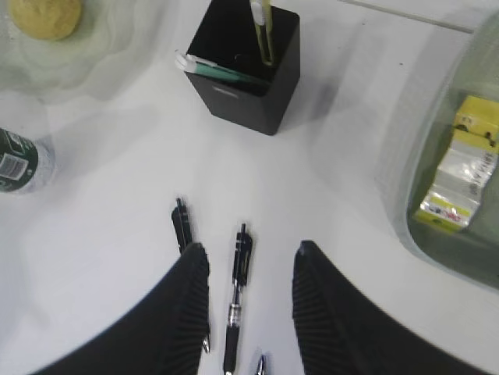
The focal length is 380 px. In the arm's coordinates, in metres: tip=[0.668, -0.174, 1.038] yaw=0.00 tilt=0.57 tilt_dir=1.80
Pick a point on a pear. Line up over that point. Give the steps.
Pear: pixel (43, 16)
Going straight down, the gripper lands at: (281, 232)
Offset right in the image ≈ -0.242 m
Offset up in the image ≈ 0.226 m
Image right, in the arm's axes = (cos(yaw), sin(yaw)) = (cos(0.00), sin(0.00)) = (1.000, 0.000)
Image up, in the arm's axes = (-sin(yaw), cos(yaw)) = (0.000, 1.000)
Move = offset right × image right + offset up × image up = -0.242 × (1.000, 0.000) + 0.226 × (0.000, 1.000) = (-0.242, 0.226) m
Goal = tip + move = (0.668, -0.174) + (-0.242, 0.226) = (0.426, 0.052) m
Length of the move = √((-0.242)² + 0.226²) = 0.331 m
Lined up before moving (within 0.02 m)? 0.331 ≥ 0.02, so no
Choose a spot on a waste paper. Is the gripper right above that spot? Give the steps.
Waste paper: pixel (460, 176)
Going straight down, the gripper lands at: (281, 232)
Offset right in the image ≈ 0.152 m
Offset up in the image ≈ 0.046 m
Image right, in the arm's axes = (cos(yaw), sin(yaw)) = (cos(0.00), sin(0.00)) = (1.000, 0.000)
Image up, in the arm's axes = (-sin(yaw), cos(yaw)) = (0.000, 1.000)
Move = offset right × image right + offset up × image up = 0.152 × (1.000, 0.000) + 0.046 × (0.000, 1.000) = (0.152, 0.046) m
Goal = tip + move = (0.668, -0.174) + (0.152, 0.046) = (0.820, -0.128) m
Length of the move = √(0.152² + 0.046²) = 0.159 m
Lined up (within 0.02 m)? 0.159 ≥ 0.02, so no
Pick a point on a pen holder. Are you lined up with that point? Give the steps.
Pen holder: pixel (245, 66)
Going straight down, the gripper lands at: (281, 232)
Offset right in the image ≈ -0.033 m
Offset up in the image ≈ 0.170 m
Image right, in the arm's axes = (cos(yaw), sin(yaw)) = (cos(0.00), sin(0.00)) = (1.000, 0.000)
Image up, in the arm's axes = (-sin(yaw), cos(yaw)) = (0.000, 1.000)
Move = offset right × image right + offset up × image up = -0.033 × (1.000, 0.000) + 0.170 × (0.000, 1.000) = (-0.033, 0.170) m
Goal = tip + move = (0.668, -0.174) + (-0.033, 0.170) = (0.635, -0.004) m
Length of the move = √((-0.033)² + 0.170²) = 0.173 m
Lined up (within 0.02 m)? 0.173 ≥ 0.02, so no
